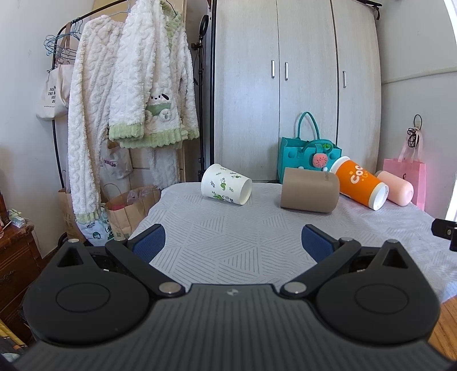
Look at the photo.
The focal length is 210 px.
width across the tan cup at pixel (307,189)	2.8 inches
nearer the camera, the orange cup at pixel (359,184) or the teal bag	the orange cup
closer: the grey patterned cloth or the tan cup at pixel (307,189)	the grey patterned cloth
